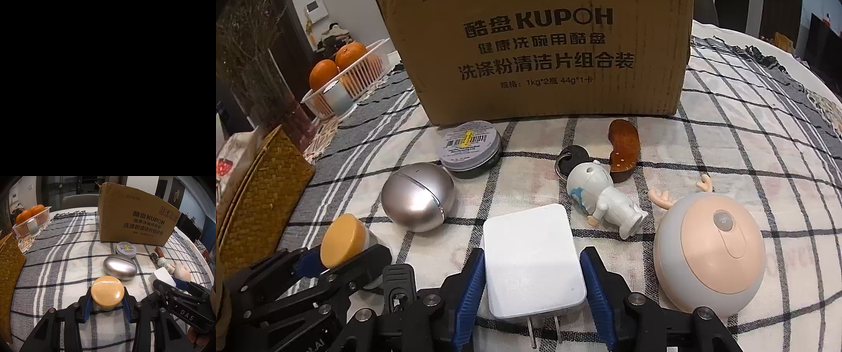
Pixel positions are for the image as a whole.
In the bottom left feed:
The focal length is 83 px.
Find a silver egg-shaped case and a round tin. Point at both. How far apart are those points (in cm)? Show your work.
Silver egg-shaped case: pixel (120, 268), depth ≈ 13.4 cm
Round tin: pixel (126, 250), depth ≈ 17.6 cm
Difference in the image plane ≈ 4.6 cm
Depth difference = 17.6 - 13.4 = 4.2 cm
Total distance = sqrt(difference in the image plane^2 + depth difference^2) = sqrt(4.6^2 + 4.2^2) = 6.2 cm
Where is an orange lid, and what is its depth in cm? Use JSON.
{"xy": [107, 294], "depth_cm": 9.1}
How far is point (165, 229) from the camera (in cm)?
18.0
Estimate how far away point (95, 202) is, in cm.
49.1
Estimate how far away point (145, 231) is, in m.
0.19
